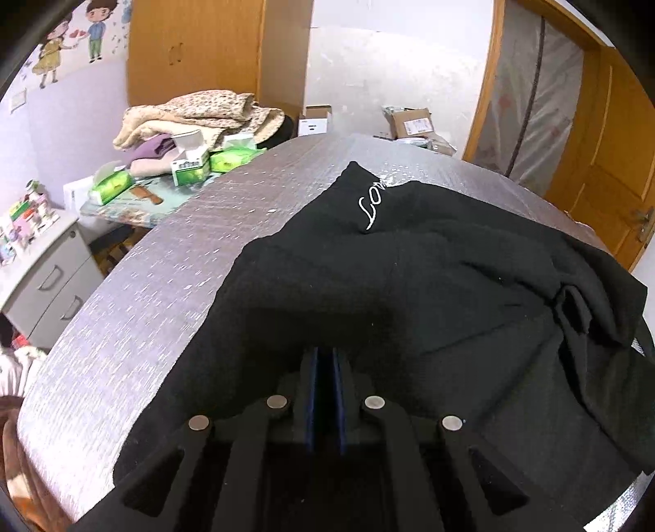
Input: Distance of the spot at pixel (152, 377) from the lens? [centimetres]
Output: 10.8
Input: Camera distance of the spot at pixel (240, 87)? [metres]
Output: 0.682
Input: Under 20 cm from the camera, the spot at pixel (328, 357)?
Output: yes
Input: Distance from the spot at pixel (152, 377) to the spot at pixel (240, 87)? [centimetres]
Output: 100.4
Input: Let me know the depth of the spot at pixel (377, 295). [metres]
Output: 0.137
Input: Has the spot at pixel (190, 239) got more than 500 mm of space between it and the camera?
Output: no
